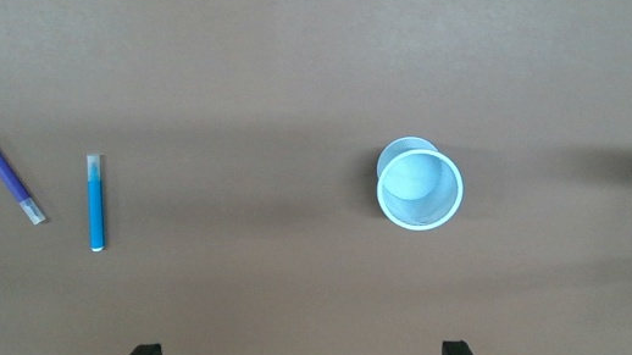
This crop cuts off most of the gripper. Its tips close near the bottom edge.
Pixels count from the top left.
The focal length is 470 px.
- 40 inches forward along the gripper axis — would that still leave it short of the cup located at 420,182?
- No
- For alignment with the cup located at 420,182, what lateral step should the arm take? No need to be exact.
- Right 12 centimeters
